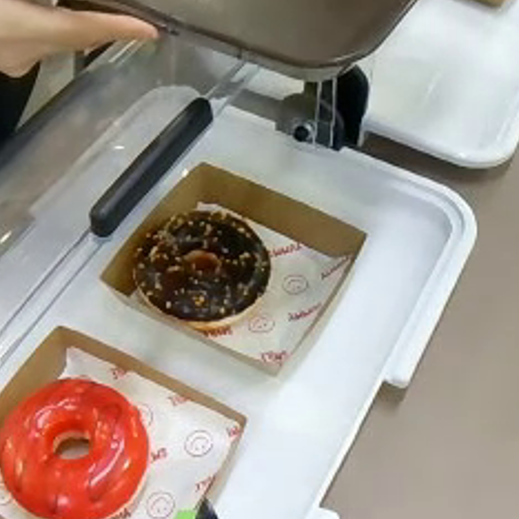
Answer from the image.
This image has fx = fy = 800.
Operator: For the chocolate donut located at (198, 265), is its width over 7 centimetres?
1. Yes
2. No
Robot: 1. Yes
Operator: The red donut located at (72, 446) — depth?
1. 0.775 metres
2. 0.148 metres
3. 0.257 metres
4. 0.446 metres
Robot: 4. 0.446 metres
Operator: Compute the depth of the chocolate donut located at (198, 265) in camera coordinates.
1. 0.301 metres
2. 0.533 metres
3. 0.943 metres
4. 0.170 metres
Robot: 2. 0.533 metres
